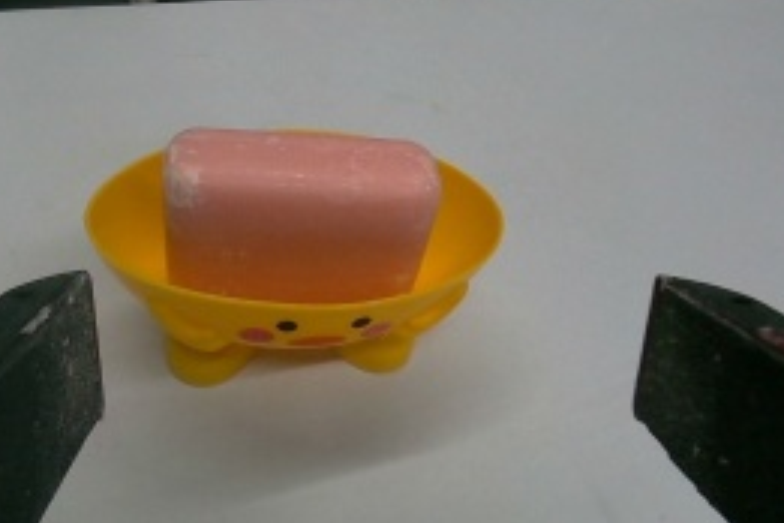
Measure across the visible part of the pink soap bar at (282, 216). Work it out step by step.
Physical size ≈ 7.3 cm
Edge pixels: (167, 212), (431, 223)
Apparent size = √((431 - 167)² + (223 - 212)²) = 264 px
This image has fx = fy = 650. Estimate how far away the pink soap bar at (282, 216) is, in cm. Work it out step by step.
Depth = focal length × physical size / apparent size = 650 × 7.3 / 264 = 18.0 cm
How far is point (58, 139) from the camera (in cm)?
28.8
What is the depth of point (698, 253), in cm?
29.4
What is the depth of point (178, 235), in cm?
17.9
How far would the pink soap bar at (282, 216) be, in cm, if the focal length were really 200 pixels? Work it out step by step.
Depth = focal length × physical size / apparent size = 200 × 7.3 / 264 = 5.5 cm
